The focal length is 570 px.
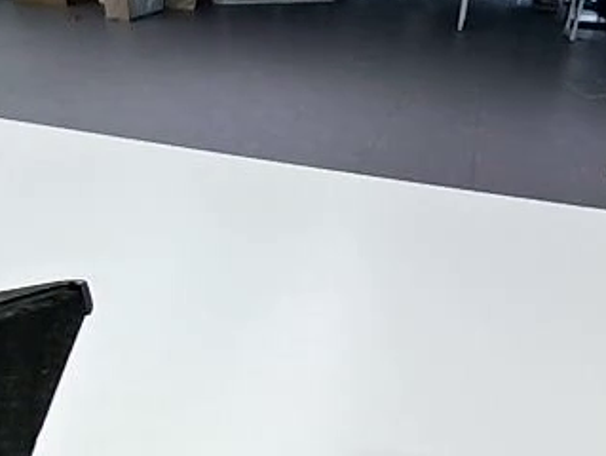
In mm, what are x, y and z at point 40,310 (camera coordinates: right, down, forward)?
(-37, 12, 90)

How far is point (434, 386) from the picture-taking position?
9.65 inches

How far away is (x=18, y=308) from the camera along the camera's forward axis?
86mm

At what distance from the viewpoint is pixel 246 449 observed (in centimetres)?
21.9

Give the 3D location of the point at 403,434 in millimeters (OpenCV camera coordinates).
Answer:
(40, 82, 222)

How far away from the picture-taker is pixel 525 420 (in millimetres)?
226

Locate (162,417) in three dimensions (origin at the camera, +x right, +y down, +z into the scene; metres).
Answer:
(-0.054, 0.074, 0.232)

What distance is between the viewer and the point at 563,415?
0.750ft

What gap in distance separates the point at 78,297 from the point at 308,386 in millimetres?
161

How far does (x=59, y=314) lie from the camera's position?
9.5 centimetres

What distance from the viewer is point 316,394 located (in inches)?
9.58

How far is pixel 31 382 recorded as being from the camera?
8.8 centimetres

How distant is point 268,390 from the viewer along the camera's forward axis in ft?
0.807
